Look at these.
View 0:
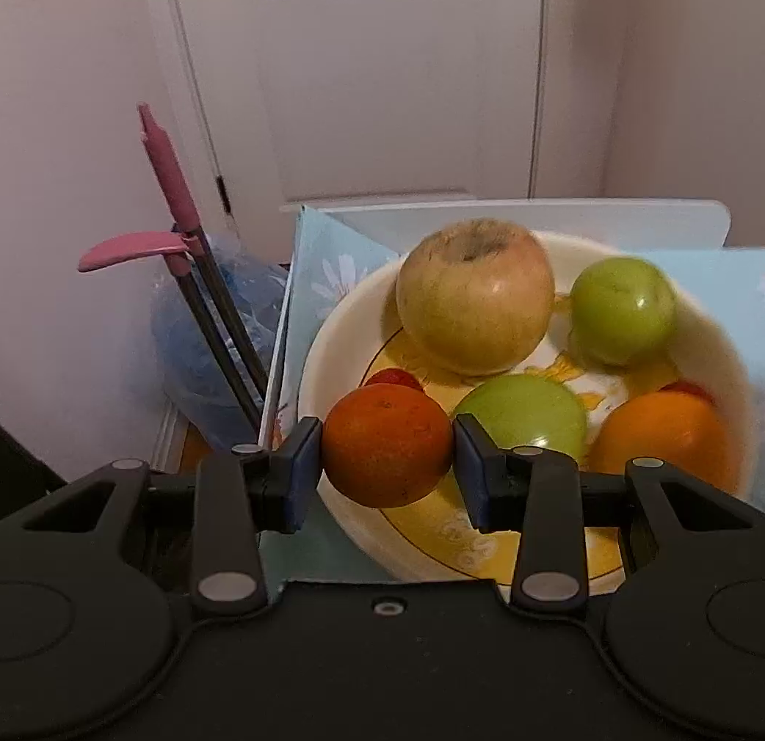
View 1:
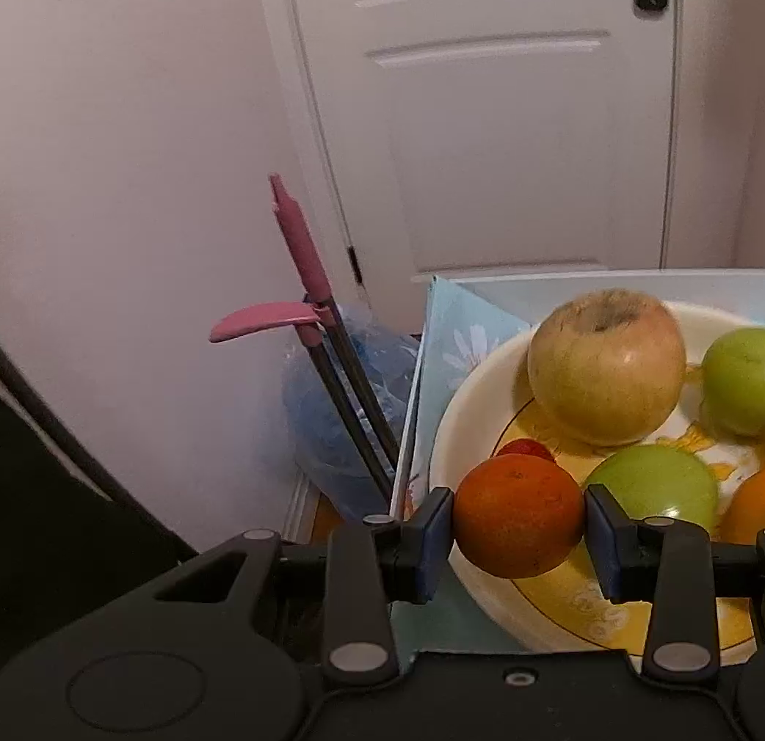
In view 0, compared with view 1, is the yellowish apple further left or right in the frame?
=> Left.
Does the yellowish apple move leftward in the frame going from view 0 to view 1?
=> No.
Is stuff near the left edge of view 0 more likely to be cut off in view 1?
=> No.
